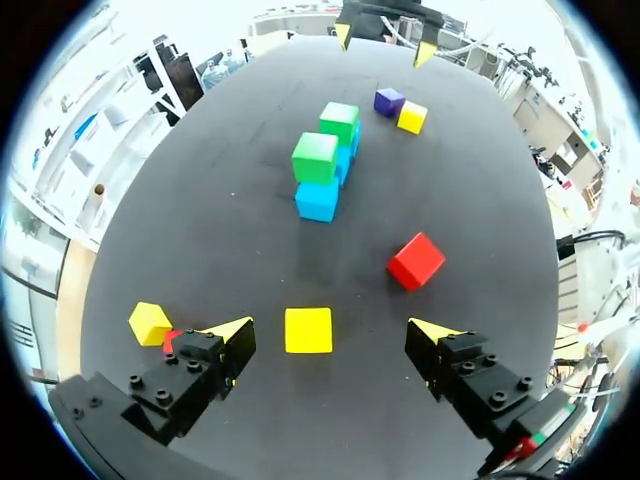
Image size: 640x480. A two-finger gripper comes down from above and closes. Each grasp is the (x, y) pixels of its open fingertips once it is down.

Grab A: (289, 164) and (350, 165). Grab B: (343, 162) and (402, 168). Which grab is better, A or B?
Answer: A

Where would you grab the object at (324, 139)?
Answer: [[286, 176], [349, 184]]

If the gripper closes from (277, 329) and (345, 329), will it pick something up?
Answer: Yes

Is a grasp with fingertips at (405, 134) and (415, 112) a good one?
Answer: Yes

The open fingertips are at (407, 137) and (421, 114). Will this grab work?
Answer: Yes

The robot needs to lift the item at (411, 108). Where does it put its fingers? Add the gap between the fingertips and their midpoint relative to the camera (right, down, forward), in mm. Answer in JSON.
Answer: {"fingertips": [[390, 116], [430, 130]], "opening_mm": 57, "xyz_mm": [108, -162, 232]}

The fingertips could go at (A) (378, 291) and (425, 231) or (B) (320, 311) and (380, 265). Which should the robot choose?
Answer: A

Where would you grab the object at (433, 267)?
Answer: [[391, 242], [435, 284]]

